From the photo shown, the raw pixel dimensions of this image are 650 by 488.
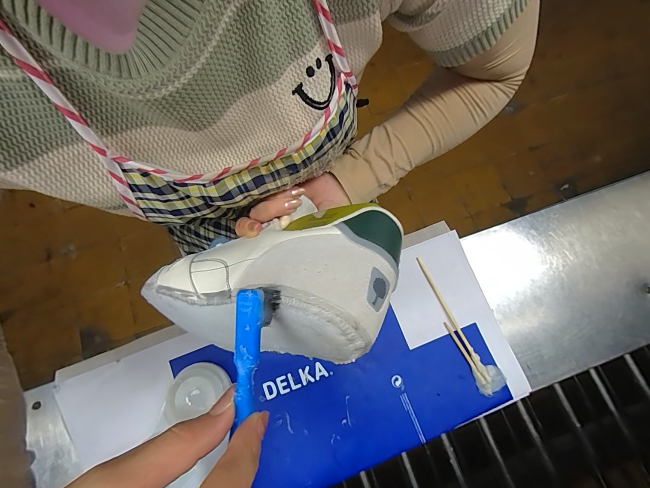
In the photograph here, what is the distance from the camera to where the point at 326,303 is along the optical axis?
0.502 ft

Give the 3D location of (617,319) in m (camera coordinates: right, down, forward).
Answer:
(0.436, 0.112, 0.446)

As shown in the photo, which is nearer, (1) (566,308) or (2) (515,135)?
(1) (566,308)

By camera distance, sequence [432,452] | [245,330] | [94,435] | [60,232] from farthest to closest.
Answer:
[60,232], [432,452], [94,435], [245,330]

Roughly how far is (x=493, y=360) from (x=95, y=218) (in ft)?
4.990

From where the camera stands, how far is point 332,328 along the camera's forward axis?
154 millimetres

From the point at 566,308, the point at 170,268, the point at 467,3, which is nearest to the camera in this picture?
the point at 467,3

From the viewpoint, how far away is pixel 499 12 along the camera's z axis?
206 millimetres

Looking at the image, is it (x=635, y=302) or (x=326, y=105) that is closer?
(x=326, y=105)

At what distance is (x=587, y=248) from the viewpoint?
0.477m

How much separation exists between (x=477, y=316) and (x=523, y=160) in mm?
1287

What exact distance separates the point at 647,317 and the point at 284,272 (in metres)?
0.586

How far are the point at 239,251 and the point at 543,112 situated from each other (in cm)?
175.3

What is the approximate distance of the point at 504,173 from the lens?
1.380 metres

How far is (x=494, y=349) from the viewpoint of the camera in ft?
1.405

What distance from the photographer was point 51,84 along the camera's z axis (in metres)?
0.152

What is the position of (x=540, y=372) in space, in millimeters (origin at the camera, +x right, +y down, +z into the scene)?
(305, 182, 424)

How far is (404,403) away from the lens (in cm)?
40.9

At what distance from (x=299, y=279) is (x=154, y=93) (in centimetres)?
12.4

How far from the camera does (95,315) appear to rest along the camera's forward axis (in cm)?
119.8

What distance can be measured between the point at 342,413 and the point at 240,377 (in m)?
0.308

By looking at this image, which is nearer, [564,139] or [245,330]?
[245,330]

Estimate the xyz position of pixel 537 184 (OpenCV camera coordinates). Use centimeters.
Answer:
(94.8, -26.5, 133.4)
